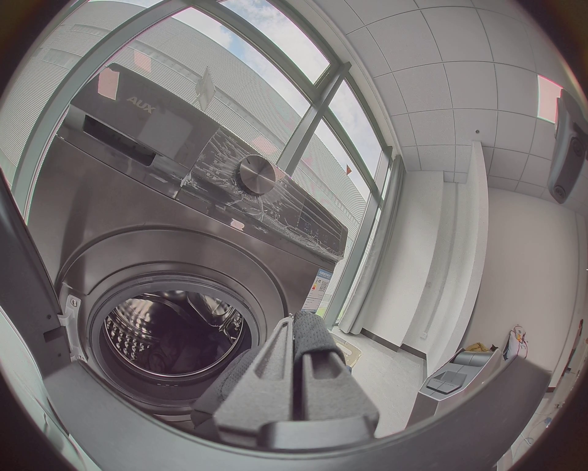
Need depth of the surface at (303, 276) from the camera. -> The surface at (303, 276) is at a depth of 334 mm.
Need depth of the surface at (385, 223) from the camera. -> The surface at (385, 223) is at a depth of 2086 mm.
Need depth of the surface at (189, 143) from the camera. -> The surface at (189, 143) is at a depth of 157 mm.
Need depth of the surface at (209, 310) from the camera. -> The surface at (209, 310) is at a depth of 508 mm.
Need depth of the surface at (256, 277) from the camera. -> The surface at (256, 277) is at a depth of 269 mm.
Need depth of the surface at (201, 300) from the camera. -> The surface at (201, 300) is at a depth of 476 mm.
